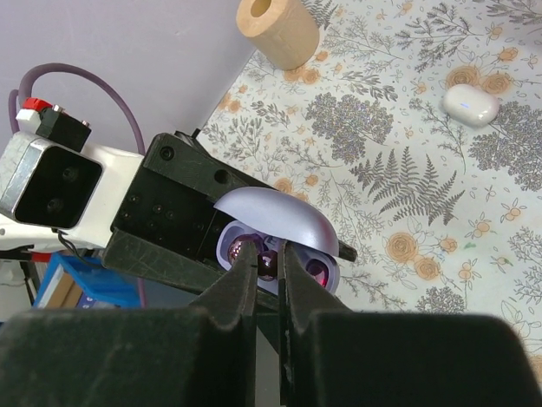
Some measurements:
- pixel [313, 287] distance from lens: 4 inches
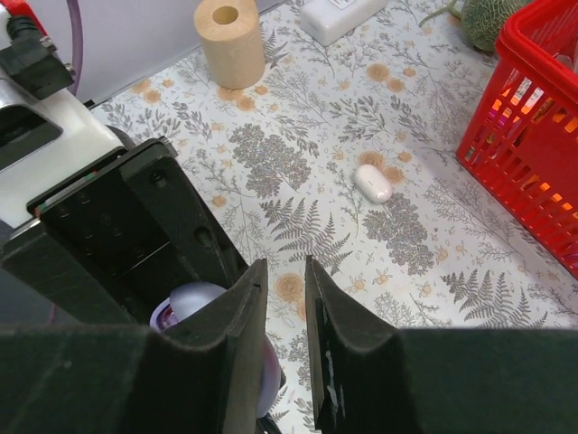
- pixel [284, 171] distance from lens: 22 inches
